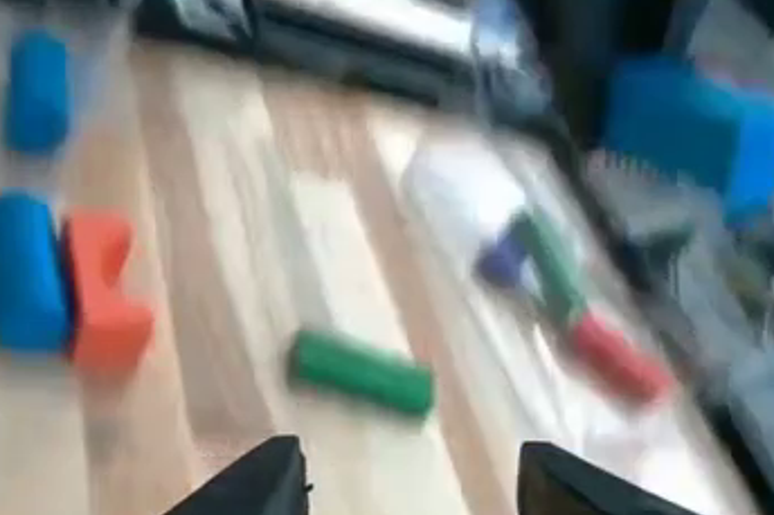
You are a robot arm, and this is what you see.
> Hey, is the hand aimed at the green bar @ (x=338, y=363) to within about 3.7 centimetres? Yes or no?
No
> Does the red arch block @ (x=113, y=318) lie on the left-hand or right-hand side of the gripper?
Left
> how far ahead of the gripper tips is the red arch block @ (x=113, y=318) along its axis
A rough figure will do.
18 centimetres
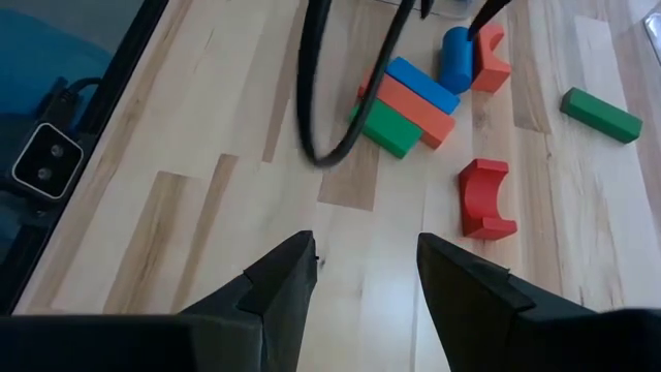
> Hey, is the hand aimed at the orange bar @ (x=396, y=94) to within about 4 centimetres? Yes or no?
No
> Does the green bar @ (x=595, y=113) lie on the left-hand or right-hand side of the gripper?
Right
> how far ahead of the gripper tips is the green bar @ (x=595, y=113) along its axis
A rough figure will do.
24 centimetres
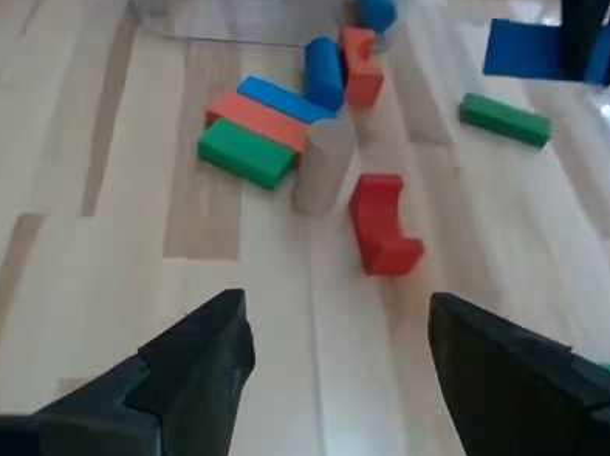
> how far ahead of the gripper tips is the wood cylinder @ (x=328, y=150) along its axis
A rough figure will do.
19 centimetres
